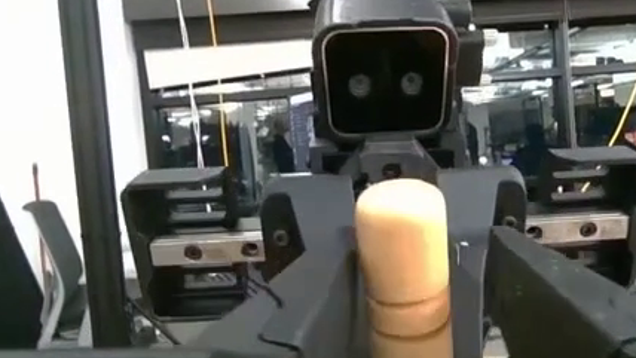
The camera is separated from the point at (602, 244) by 16cm.
The distance from the camera to the point at (522, 92) comes out to 367cm.
The distance separating the point at (354, 66) and the point at (27, 274) is roughly 355cm.
The point at (354, 66) lies at roughly 17cm from the camera.
In this image, the depth of the point at (27, 274) is roughly 320cm.
The point at (532, 254) is at a depth of 8cm.
Relative to the camera, the point at (555, 306) sits at a depth of 7cm.
